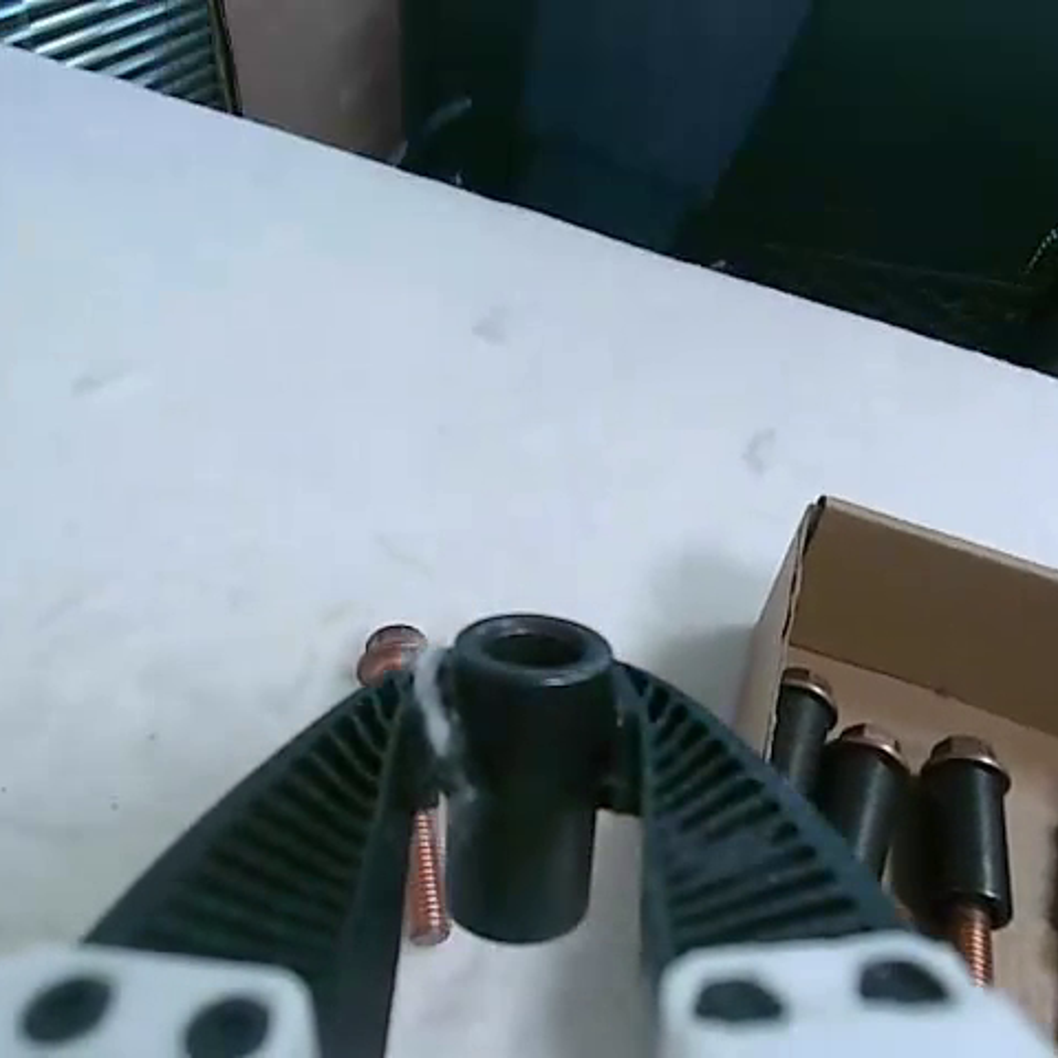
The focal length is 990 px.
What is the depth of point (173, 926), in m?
0.082
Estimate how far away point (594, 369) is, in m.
0.346
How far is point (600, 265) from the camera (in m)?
0.398
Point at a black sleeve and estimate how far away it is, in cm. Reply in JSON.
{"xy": [525, 776], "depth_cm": 11.9}
